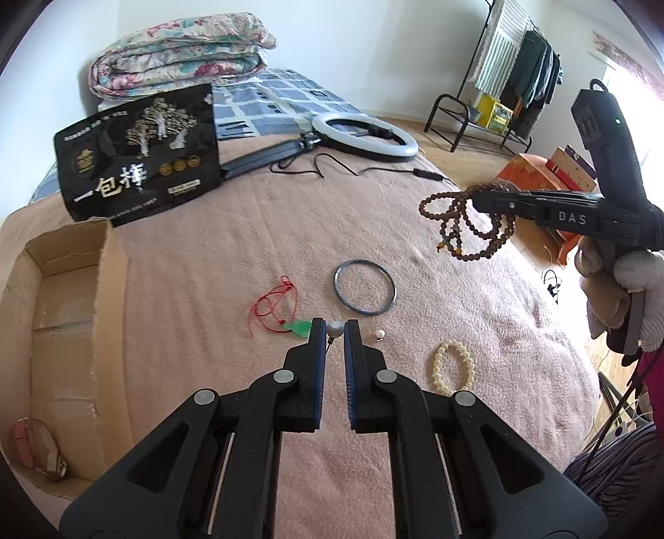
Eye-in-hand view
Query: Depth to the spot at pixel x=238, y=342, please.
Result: Seen from the camera, the spot at pixel x=238, y=342 lies at a depth of 20.6 cm.
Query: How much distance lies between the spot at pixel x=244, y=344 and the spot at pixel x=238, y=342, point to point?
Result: From the spot at pixel x=244, y=344 to the spot at pixel x=238, y=342 it is 0.6 cm.
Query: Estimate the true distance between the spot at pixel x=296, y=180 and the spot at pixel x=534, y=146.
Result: As the crow flies, the spot at pixel x=296, y=180 to the spot at pixel x=534, y=146 is 311.9 cm.
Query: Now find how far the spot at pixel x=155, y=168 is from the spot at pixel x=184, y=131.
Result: The 3D distance between the spot at pixel x=184, y=131 and the spot at pixel x=155, y=168 comes to 6.1 cm.
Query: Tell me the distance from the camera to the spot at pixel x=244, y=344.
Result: In camera coordinates, the spot at pixel x=244, y=344 has a depth of 20.5 cm.
